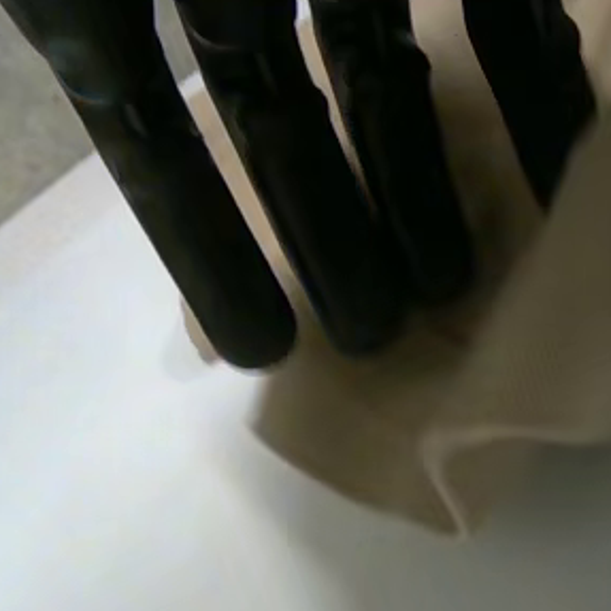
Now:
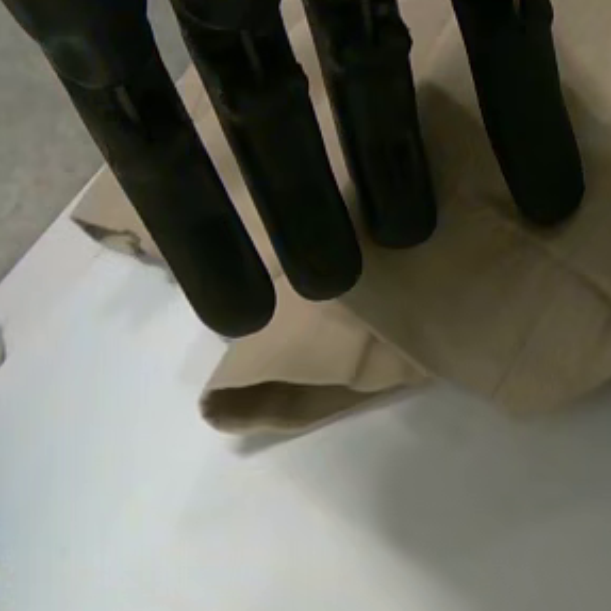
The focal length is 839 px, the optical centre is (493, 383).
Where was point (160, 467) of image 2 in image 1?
[8, 584]
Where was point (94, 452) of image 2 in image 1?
out of view
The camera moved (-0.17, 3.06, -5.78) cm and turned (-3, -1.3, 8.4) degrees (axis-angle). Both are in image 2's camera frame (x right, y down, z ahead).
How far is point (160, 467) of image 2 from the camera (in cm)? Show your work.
Same point in image 1: (8, 584)
Lens distortion: small
With the camera's turn undone = (8, 584) rotated by (3, 1.3, -8.4) degrees = (69, 601)
Disparity in y = 601 - 467 = 134 px
Pixels from centre = 601 - 383 = 218 px
Depth = (focal length × move down - pixels from centre × move ahead) / disparity = (839 × 3.06 - 218 × (-5.78)) / 134 = (2567.34 - (-1260.04)) / 134 = 3827.38 / 134 = 28.6 cm
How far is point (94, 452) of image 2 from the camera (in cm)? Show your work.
Same point in image 1: out of view, so can't triangulate
Depth ≈ 31.1 cm
